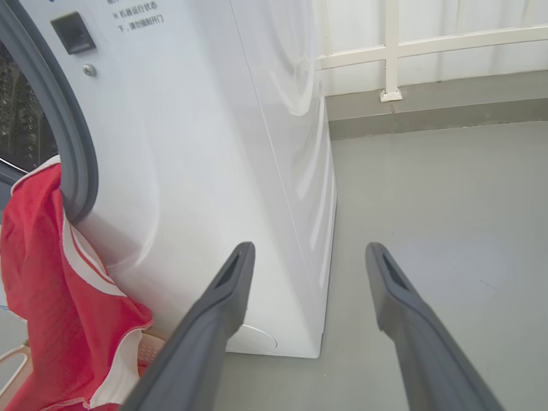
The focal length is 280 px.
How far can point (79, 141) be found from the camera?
0.230m

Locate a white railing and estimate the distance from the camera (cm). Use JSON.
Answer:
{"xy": [392, 51], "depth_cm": 73.8}

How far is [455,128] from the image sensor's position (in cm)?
75.1

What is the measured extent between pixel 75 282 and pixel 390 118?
79.3 centimetres

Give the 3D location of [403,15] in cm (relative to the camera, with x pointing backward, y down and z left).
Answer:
(-71.7, -52.6, -35.6)

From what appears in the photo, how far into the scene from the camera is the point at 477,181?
583mm

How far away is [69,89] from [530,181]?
30.59 inches

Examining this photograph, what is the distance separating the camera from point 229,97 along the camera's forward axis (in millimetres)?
165

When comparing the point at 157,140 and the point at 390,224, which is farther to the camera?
the point at 390,224

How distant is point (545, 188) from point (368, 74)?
1.812 ft

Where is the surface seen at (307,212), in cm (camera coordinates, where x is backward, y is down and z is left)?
(-34.9, 0.8, -4.3)

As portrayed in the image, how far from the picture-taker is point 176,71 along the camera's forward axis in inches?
6.17

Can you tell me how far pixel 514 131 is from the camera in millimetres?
679

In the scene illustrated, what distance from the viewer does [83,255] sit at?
0.281 m

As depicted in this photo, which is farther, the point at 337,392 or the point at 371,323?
the point at 371,323

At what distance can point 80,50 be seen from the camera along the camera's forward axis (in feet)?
0.589

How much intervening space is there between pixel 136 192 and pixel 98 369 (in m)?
0.192
